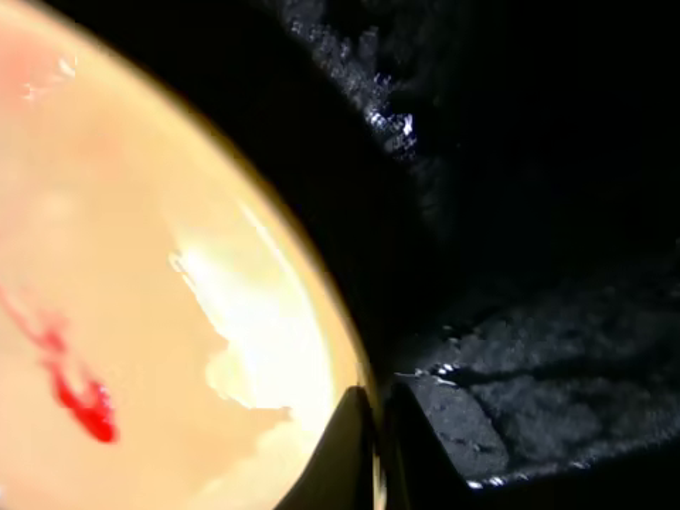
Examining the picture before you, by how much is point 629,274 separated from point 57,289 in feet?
0.386

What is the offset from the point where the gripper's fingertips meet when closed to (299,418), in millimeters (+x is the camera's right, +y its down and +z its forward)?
(-14, 3, 10)

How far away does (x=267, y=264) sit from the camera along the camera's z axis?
0.089 m

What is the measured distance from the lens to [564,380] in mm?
94

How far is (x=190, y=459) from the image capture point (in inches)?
4.73

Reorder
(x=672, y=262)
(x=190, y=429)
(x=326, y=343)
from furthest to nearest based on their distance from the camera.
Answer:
1. (x=190, y=429)
2. (x=326, y=343)
3. (x=672, y=262)

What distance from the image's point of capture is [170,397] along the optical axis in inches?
4.41

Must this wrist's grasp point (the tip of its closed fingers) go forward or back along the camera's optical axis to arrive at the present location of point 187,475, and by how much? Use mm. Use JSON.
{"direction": "forward", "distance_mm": 28}

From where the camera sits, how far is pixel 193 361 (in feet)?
0.345

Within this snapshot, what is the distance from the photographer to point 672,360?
84mm

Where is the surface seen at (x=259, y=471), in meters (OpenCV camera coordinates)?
(-0.020, 0.054, 0.117)

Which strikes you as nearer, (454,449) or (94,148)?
(94,148)

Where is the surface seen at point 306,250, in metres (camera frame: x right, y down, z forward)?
(-0.006, -0.001, 0.088)

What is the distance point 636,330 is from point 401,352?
0.047 meters

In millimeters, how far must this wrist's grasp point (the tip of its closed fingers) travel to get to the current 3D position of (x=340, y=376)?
11

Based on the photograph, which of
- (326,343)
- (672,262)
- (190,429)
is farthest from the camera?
(190,429)

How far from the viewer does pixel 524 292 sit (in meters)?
0.085

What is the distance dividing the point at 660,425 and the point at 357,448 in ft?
0.231

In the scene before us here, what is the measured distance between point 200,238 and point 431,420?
0.227ft

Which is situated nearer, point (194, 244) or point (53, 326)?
point (194, 244)

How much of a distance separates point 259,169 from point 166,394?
2.45 inches

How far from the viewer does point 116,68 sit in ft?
0.261

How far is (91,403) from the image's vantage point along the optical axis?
12.1 cm

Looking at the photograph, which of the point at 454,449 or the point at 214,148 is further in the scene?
the point at 454,449

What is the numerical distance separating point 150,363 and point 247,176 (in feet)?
0.177

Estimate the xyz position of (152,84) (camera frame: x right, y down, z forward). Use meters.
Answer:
(-0.032, -0.029, 0.080)

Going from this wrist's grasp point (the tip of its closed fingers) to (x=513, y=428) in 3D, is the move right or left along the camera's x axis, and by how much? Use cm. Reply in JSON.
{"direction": "right", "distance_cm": 3.6}
